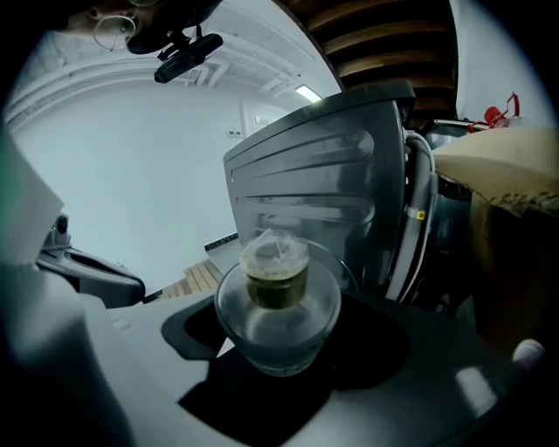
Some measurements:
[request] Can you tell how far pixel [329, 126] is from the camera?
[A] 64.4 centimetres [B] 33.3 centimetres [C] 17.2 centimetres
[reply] [C] 17.2 centimetres
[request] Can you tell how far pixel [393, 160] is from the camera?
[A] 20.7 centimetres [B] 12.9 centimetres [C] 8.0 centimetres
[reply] [B] 12.9 centimetres
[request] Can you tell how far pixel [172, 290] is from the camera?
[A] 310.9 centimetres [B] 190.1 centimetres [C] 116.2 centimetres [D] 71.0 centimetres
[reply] [C] 116.2 centimetres
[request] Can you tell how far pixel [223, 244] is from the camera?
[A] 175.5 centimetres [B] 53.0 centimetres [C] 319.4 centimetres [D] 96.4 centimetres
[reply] [A] 175.5 centimetres
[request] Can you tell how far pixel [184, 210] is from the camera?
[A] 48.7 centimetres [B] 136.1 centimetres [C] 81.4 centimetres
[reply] [B] 136.1 centimetres
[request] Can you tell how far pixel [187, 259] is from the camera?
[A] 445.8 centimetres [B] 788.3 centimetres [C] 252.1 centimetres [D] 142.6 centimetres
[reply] [D] 142.6 centimetres
